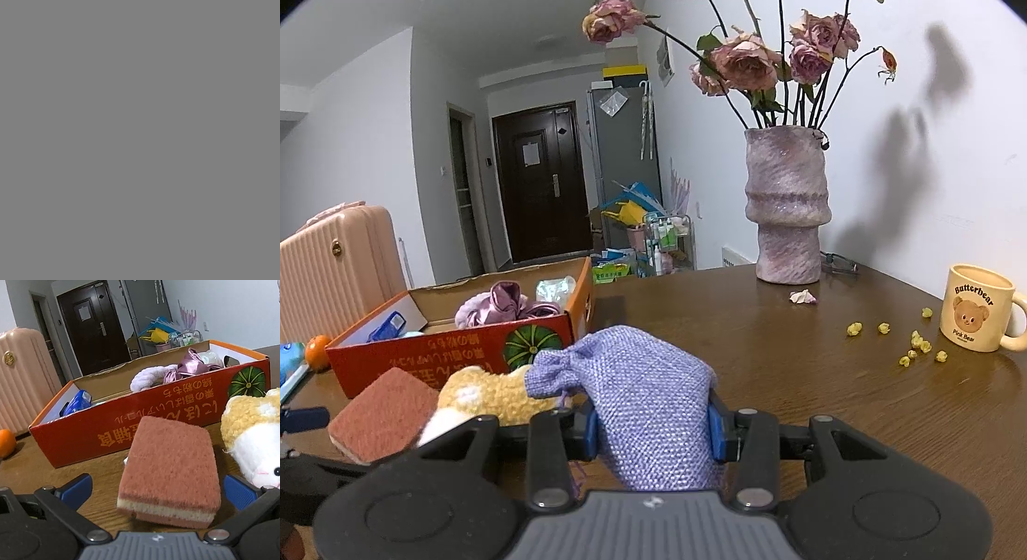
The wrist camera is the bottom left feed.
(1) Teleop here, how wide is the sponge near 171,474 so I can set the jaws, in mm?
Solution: Best guess: 69 mm.
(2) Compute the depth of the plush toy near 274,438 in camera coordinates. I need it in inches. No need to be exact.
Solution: Its depth is about 5 in.
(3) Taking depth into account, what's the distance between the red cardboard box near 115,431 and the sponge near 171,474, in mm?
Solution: 126 mm or so.
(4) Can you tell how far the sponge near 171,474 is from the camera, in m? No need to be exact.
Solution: 0.14 m or so.
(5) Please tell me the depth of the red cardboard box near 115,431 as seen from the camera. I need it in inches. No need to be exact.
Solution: I'd estimate 10 in.
